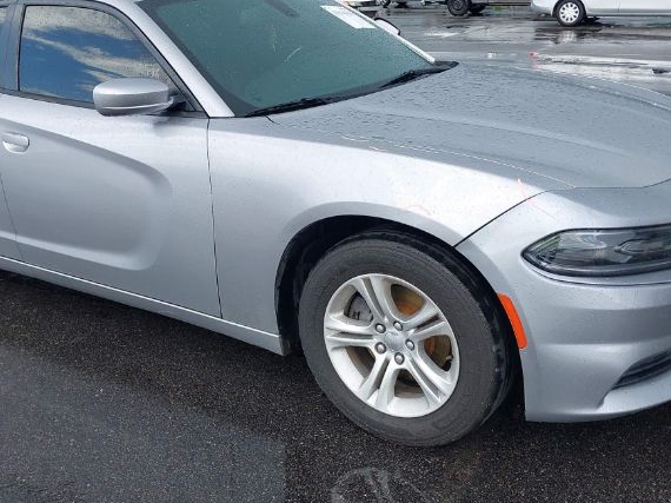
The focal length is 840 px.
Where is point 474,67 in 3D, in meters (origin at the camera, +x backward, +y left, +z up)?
(-4.35, -0.72, 0.95)

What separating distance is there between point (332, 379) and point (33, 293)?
226 cm

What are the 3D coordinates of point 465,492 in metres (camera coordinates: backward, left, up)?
(-2.86, -0.43, -0.80)

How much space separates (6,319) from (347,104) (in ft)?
7.22

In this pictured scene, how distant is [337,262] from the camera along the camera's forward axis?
299 centimetres

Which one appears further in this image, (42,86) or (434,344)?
(42,86)

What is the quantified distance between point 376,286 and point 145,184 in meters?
1.09

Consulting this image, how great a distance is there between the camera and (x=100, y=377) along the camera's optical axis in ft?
12.2

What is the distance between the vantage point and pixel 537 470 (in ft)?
9.78

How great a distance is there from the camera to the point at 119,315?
4.35 metres

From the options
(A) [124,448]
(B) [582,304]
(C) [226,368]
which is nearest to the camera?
(B) [582,304]

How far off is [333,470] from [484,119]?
1.40 m

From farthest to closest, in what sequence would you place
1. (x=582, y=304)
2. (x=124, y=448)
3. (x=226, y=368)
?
(x=226, y=368) → (x=124, y=448) → (x=582, y=304)

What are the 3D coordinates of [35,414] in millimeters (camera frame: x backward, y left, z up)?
(-3419, 1223, -663)

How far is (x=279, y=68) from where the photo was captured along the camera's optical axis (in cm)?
362

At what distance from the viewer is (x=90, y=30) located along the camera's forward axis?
370cm

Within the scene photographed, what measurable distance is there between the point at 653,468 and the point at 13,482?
7.29 ft

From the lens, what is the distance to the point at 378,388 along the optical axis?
10.3 feet

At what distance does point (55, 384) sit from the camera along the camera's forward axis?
12.0 feet

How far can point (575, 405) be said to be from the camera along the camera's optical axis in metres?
2.76

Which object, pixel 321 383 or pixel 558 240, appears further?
pixel 321 383

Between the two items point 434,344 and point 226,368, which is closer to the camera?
point 434,344

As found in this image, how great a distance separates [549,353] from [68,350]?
91.3 inches
